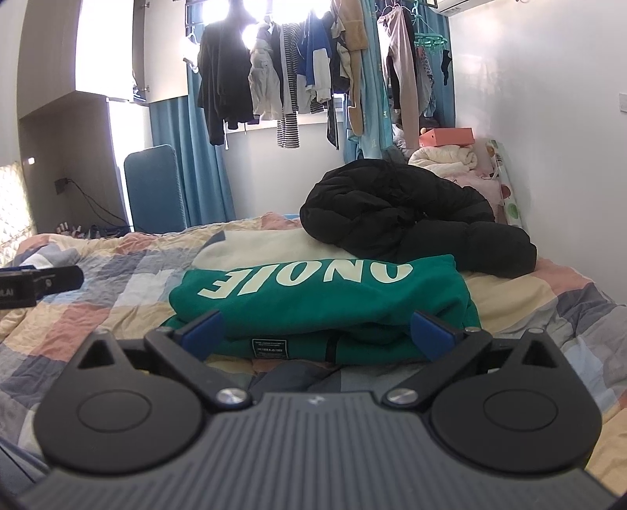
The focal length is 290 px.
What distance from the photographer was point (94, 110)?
40.58 inches

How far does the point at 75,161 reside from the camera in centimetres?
112.3

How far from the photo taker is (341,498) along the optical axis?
0.033 meters

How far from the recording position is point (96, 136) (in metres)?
1.102

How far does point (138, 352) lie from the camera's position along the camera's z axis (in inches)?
3.27
